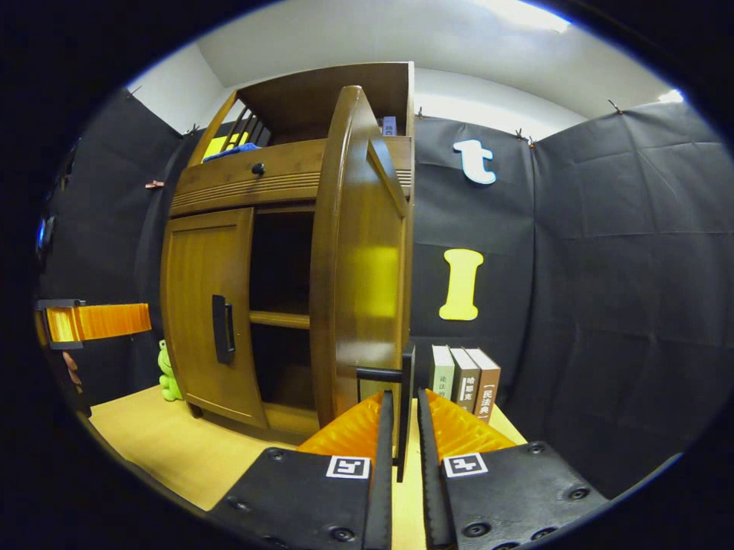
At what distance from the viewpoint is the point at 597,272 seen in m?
0.56

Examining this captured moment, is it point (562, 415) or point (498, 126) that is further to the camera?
point (498, 126)

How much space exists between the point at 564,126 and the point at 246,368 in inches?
91.50

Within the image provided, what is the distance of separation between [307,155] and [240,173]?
0.15 m

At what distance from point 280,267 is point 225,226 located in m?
0.33

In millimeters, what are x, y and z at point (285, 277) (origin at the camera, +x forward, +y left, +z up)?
(740, 256, -9)

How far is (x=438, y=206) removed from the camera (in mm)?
913

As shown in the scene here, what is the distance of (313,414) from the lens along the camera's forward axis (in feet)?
1.63

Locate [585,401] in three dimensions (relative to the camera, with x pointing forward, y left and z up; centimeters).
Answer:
(48.3, -74.5, -51.1)

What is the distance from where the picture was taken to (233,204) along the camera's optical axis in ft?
1.36

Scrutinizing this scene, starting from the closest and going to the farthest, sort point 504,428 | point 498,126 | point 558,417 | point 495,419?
point 504,428 → point 495,419 → point 558,417 → point 498,126

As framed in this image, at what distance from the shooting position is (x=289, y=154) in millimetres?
412

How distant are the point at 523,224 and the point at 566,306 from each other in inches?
17.43

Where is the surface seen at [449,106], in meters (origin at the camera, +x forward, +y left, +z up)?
(1.077, -0.448, 1.161)

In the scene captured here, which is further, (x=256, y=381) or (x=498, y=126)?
(x=498, y=126)

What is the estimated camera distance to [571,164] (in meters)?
0.66

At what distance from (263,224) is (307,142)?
0.21 metres

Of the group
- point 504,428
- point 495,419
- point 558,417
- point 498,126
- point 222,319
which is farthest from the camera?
point 498,126

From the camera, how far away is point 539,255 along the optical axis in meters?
0.86

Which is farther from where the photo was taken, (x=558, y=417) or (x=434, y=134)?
(x=434, y=134)

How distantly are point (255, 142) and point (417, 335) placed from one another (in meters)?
1.10

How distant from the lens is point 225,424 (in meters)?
0.44

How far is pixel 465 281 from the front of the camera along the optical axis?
0.92 metres
